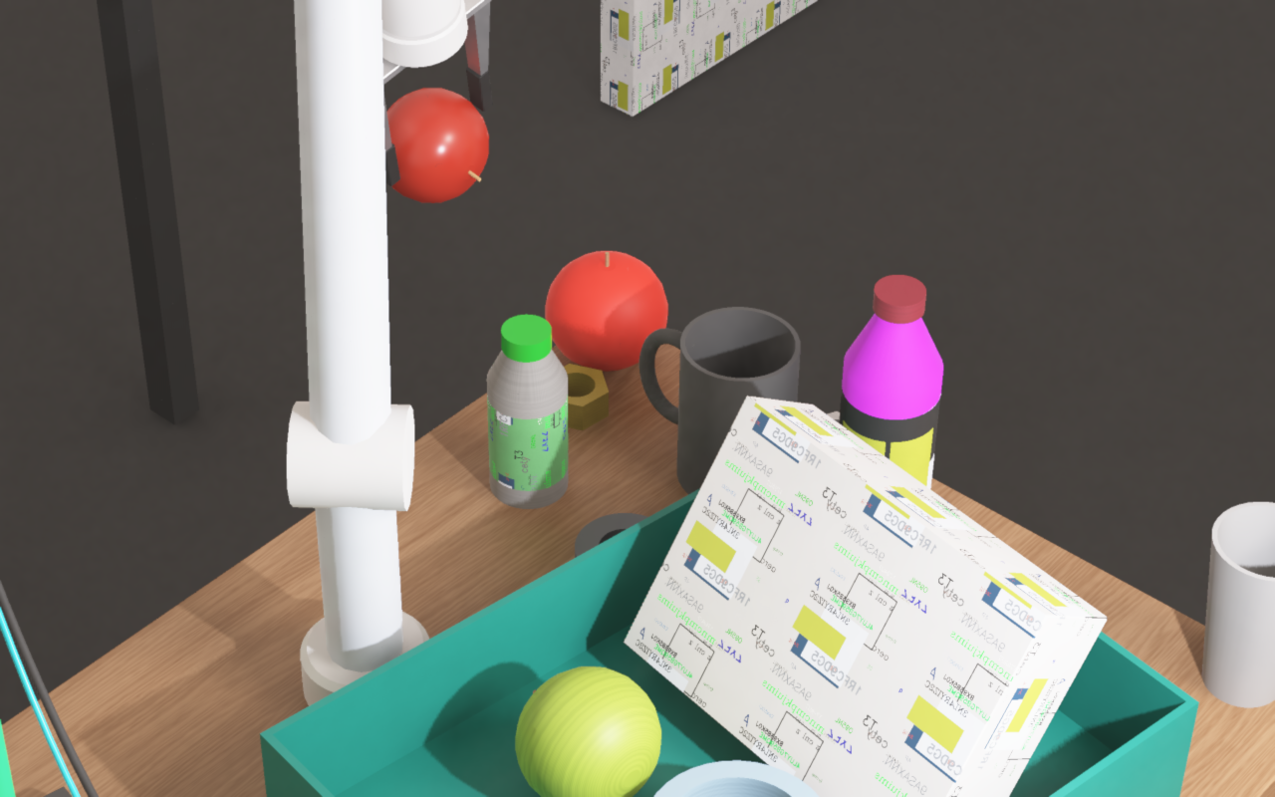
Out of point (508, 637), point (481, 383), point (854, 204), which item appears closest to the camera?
point (508, 637)

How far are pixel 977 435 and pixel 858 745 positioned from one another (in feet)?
5.210

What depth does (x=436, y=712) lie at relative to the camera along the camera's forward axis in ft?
4.974

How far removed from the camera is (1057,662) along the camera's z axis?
4.596 ft

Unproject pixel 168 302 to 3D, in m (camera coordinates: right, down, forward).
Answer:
(-0.497, -0.102, 2.887)

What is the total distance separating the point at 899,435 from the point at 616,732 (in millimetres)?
274

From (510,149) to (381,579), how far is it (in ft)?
6.471

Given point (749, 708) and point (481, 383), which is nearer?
point (749, 708)

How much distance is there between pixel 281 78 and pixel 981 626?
2298mm

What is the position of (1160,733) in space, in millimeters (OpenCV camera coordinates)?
(278, 178, 1443)

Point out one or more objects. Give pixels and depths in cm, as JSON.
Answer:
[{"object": "nut", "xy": [586, 397], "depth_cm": 173.4}, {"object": "mug", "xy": [712, 394], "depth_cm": 162.9}]

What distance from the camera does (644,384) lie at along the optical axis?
1.709 metres

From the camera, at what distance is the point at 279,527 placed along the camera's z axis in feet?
9.395

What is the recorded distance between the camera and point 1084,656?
1418mm

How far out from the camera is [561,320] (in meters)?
1.750

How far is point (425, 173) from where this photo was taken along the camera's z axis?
1.822 meters

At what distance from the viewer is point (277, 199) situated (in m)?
3.323

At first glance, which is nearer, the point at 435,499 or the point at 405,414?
the point at 405,414
